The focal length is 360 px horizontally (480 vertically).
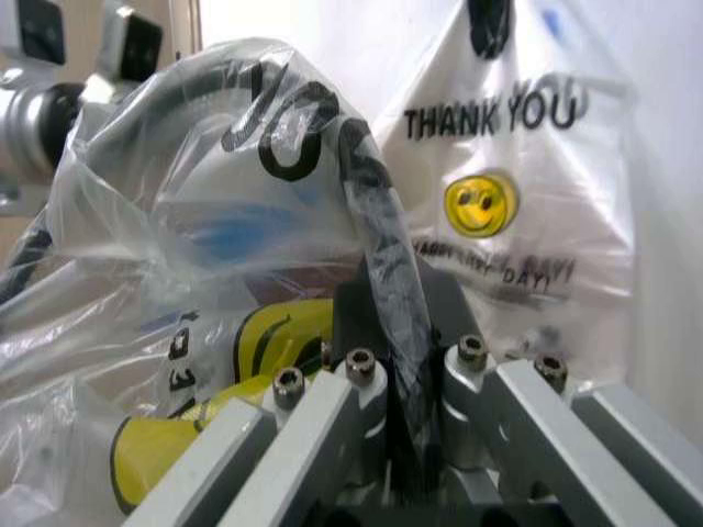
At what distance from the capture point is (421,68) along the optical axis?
1.532 feet

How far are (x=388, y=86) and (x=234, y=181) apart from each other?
1.515 ft

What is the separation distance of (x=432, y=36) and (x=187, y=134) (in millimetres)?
430

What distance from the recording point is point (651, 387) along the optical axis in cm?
37.1

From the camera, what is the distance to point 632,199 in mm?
361

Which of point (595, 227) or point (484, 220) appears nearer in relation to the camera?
point (595, 227)

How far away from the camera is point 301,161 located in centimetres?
13.3

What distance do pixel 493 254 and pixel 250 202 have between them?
1.169 feet

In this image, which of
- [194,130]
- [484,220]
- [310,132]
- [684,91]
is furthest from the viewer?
[484,220]

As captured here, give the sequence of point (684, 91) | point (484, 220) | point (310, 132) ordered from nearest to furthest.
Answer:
point (310, 132)
point (684, 91)
point (484, 220)

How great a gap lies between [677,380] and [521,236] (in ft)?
0.597

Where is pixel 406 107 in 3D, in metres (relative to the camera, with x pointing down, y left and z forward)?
(-0.160, -0.078, 0.477)

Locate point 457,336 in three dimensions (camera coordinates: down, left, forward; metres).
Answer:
(0.015, -0.031, 0.103)

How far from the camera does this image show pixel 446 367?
0.308 feet

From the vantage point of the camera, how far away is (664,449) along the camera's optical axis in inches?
2.55

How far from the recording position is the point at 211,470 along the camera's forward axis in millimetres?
65

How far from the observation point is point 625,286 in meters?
0.329

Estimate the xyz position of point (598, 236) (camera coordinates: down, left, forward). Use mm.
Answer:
(-21, -241, 342)

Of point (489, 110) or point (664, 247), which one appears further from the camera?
point (489, 110)

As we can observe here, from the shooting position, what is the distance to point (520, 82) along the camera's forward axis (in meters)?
0.392

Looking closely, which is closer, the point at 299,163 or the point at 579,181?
the point at 299,163

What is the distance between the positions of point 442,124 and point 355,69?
191 millimetres

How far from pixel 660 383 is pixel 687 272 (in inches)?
3.53
